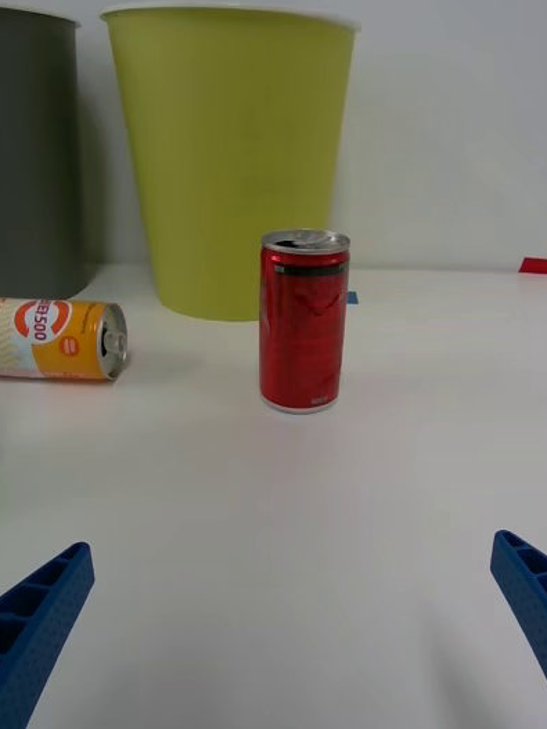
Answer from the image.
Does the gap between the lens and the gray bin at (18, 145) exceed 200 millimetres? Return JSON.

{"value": true}

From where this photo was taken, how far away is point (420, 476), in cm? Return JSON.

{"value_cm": 29.1}

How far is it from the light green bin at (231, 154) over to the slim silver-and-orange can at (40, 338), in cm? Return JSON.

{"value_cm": 19.7}

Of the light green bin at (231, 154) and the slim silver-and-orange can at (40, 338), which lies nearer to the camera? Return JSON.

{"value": "slim silver-and-orange can"}

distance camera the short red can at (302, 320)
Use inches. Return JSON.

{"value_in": 12.3}

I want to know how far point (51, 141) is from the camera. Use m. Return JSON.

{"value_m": 0.474}

